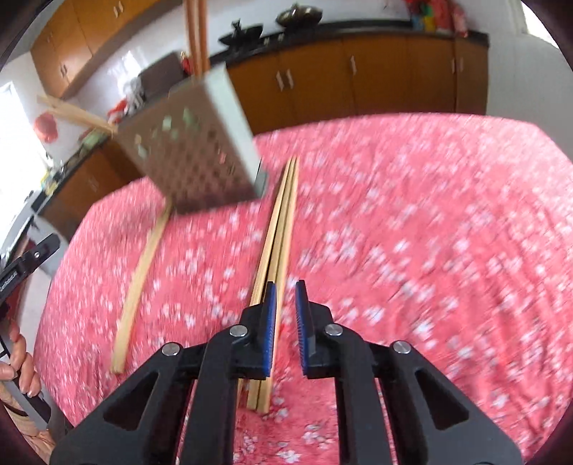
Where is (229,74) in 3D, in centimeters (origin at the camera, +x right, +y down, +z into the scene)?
(-32.1, -90.3, 99.3)

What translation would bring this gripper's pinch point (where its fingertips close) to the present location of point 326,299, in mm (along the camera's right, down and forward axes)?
(28, 11, 21)

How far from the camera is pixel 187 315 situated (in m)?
0.171

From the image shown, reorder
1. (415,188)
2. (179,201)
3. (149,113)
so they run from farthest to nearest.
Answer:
(179,201) > (415,188) > (149,113)

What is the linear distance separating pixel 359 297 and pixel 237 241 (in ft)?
0.400

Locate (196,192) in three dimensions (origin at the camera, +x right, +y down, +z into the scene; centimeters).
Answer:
(-10.3, -4.6, 23.7)

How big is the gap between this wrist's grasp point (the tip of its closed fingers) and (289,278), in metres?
0.040

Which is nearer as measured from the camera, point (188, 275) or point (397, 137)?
point (188, 275)

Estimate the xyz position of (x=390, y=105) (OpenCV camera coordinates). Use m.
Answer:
(0.664, -0.814, 1.129)

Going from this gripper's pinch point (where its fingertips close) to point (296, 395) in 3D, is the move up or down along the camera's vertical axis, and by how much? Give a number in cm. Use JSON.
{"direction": "down", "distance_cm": 6.7}

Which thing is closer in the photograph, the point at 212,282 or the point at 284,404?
the point at 284,404

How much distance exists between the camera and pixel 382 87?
1041 mm

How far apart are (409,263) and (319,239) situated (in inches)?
3.02

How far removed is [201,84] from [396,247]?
201 mm

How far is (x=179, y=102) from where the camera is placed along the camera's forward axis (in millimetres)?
146

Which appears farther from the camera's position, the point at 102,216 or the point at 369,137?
the point at 102,216

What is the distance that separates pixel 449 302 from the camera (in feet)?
0.386

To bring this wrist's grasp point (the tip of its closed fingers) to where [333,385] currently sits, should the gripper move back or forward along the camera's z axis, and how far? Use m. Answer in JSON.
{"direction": "back", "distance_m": 0.018}

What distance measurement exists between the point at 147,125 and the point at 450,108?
5.755ft

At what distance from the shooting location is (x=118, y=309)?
19.7 centimetres

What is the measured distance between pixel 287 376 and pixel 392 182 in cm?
19.9

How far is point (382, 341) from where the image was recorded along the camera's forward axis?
0.120 m

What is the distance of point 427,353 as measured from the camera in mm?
103

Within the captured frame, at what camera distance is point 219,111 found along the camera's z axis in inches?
6.28

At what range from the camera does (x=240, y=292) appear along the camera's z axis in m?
0.173

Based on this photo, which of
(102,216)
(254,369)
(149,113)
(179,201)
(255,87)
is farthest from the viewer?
(255,87)

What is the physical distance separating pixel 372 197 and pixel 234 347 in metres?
0.180
